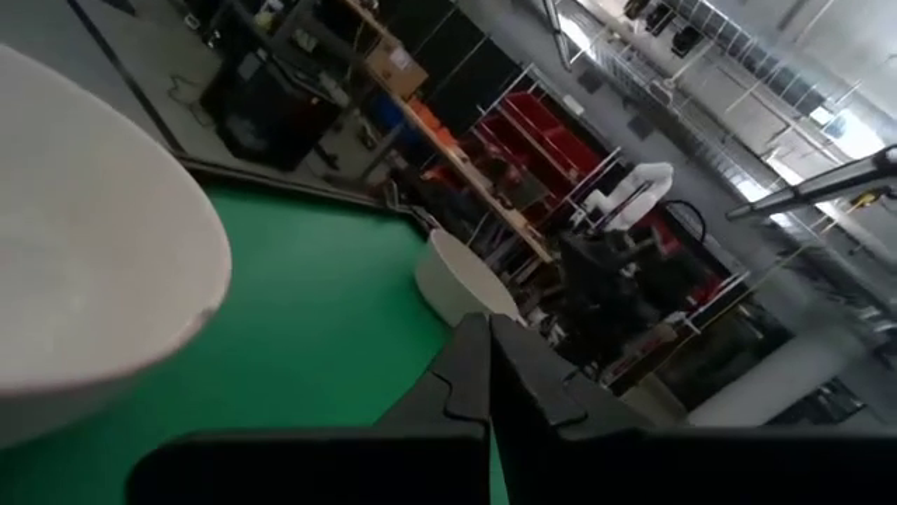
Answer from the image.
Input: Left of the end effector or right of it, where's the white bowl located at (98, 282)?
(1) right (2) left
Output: 2
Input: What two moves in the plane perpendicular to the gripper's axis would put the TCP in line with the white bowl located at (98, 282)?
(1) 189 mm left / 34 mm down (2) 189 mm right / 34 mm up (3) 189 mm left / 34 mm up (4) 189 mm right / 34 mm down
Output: 1
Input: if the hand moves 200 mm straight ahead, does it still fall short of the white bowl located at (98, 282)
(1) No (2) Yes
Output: 1
